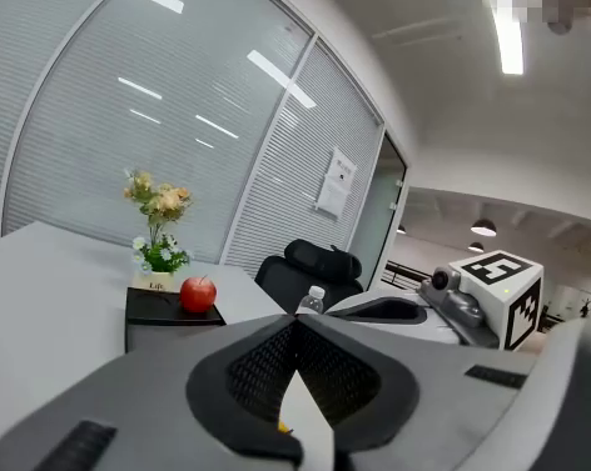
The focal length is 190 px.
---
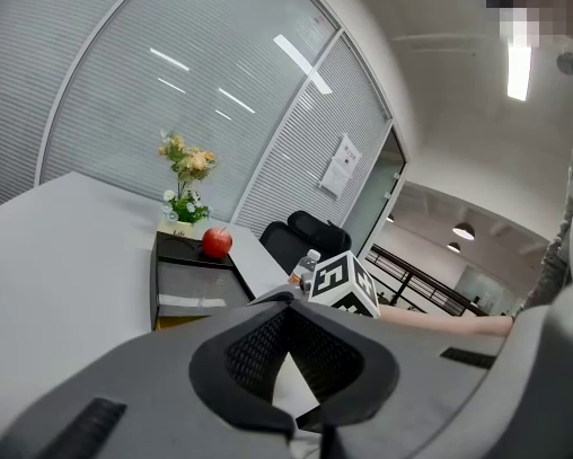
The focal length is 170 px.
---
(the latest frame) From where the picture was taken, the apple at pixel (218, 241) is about 0.4 m away.
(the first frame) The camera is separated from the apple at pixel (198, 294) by 0.4 m.
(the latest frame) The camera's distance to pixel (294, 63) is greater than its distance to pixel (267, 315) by 0.7 m.
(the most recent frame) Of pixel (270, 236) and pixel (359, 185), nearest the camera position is pixel (270, 236).
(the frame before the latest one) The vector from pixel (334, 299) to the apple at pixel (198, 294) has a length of 0.6 m.
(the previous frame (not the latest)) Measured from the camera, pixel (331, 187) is 1.4 m away.
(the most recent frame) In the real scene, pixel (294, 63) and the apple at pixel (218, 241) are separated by 1.1 m, point to point.
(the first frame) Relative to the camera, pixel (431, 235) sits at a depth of 4.1 m.
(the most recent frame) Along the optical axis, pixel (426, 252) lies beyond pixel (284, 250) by 3.1 m.
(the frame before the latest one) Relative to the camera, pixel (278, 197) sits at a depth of 1.1 m.
